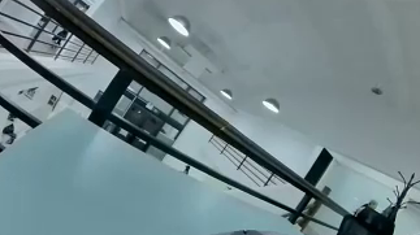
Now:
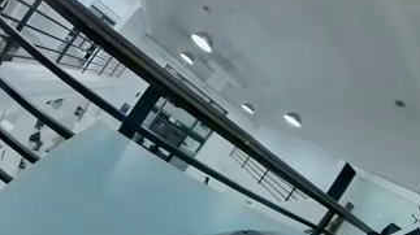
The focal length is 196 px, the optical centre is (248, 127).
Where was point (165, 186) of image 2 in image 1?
[142, 176]
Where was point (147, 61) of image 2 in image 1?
[122, 48]
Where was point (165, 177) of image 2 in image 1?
[143, 168]
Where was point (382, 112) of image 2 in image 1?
[359, 99]
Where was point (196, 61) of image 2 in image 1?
[174, 46]
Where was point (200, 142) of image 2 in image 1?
[179, 129]
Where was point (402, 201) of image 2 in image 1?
[377, 185]
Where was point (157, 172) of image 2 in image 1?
[135, 162]
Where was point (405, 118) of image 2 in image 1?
[381, 105]
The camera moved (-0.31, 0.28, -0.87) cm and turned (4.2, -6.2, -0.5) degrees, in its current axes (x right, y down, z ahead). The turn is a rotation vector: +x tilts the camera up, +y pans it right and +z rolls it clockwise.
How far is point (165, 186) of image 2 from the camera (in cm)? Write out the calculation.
In image 1: (142, 176)
Lens distortion: too large to triangulate
Depth by eye: about 49.2 cm
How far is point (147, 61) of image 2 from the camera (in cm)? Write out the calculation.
In image 1: (122, 48)
Lens distortion: too large to triangulate
Depth by eye: about 62.7 cm
